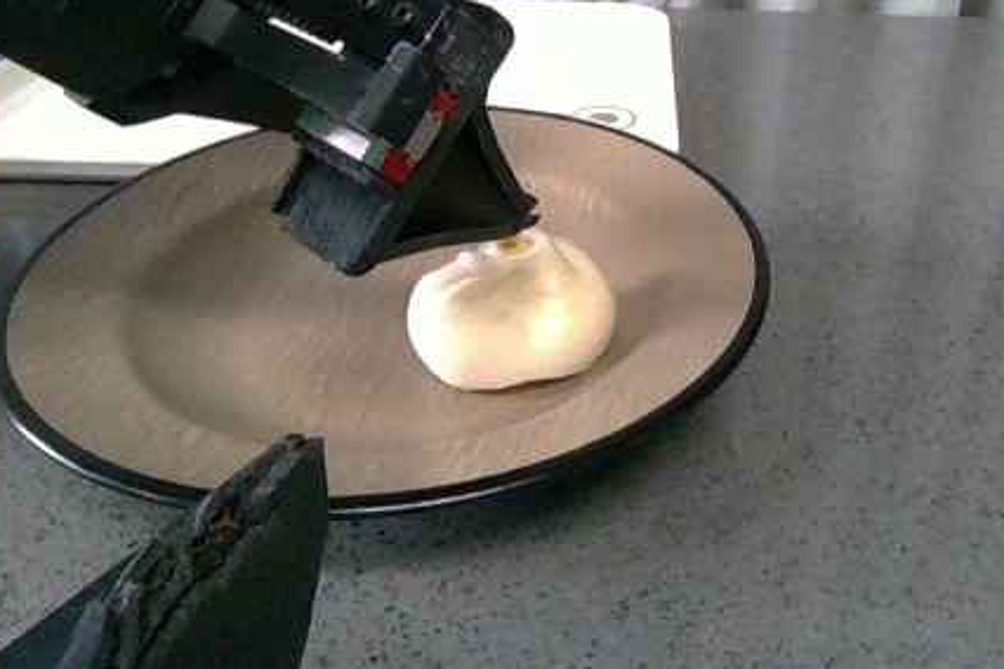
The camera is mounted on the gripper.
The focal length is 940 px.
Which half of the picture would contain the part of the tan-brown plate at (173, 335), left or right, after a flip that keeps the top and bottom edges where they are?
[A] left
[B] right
B
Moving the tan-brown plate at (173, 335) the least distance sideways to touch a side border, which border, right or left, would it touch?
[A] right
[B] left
B
